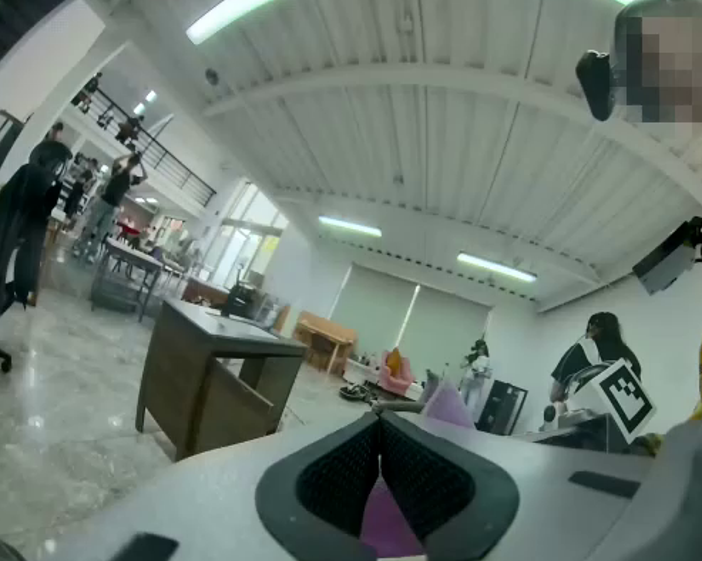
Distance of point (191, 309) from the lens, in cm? 95.3 centimetres or so.
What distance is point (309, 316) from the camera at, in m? Somewhere near 4.766 metres.
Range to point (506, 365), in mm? Close to 3525 millimetres.
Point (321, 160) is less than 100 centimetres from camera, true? Nope.
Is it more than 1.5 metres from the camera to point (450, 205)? Yep.
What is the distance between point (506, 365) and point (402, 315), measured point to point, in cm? About 247.9 centimetres apart.
